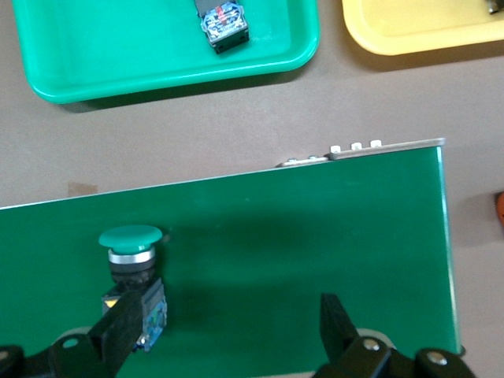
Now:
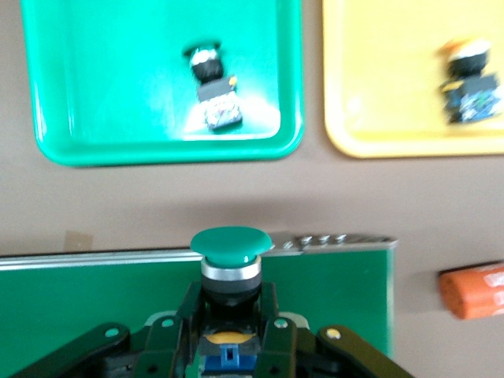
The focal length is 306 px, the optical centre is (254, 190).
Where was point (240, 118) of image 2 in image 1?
[246, 27]
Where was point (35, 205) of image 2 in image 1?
[34, 158]
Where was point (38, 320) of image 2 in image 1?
[36, 265]
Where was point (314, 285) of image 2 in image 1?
[349, 199]
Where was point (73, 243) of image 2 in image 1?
[77, 196]
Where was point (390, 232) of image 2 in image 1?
hidden
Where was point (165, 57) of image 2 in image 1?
out of view
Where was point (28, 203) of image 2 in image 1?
[27, 156]
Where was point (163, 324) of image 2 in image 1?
on the gripper
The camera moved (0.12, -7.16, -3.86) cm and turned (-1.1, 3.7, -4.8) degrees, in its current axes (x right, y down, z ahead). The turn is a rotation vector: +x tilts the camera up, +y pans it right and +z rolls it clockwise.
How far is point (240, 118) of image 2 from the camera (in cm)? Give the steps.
In image 1: (246, 27)
Lens distortion: small
Corrected for the turn = (246, 27) rotated by (1.1, -3.7, 4.8) degrees = (240, 18)
Shift in y = 18 - 118 = -100 px
Pixels from centre = 18 - 190 = -172 px
Depth = (focal length · move down - pixels from centre · move ahead) / shift = (306 · (-7.16) - (-172) · (-3.86)) / (-100) = (-2190.96 - 663.92) / (-100) = -2854.88 / (-100) = 28.5 cm
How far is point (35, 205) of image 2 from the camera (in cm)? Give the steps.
In image 1: (34, 158)
Lens distortion: small
Corrected for the turn = (34, 158) rotated by (1.1, -3.7, 4.8) degrees = (6, 130)
Shift in y = 130 - 205 = -75 px
Pixels from centre = 130 - 190 = -60 px
Depth = (focal length · move down - pixels from centre · move ahead) / shift = (306 · (-7.16) - (-60) · (-3.86)) / (-75) = (-2190.96 - 231.6) / (-75) = -2422.56 / (-75) = 32.3 cm
